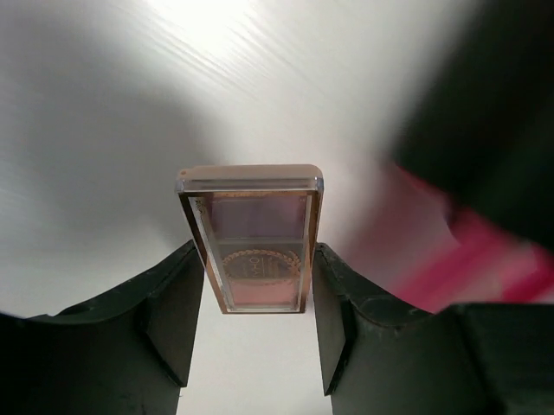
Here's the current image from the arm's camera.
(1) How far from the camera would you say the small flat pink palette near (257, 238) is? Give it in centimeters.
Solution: 12.6 centimeters.
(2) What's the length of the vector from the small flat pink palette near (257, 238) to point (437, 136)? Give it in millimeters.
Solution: 149 millimeters.
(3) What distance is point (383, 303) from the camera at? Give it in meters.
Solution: 0.079 meters.
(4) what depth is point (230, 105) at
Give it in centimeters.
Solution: 17.3 centimeters.
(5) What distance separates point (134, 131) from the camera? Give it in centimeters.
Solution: 16.0 centimeters.
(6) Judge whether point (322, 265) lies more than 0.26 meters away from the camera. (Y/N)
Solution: N.
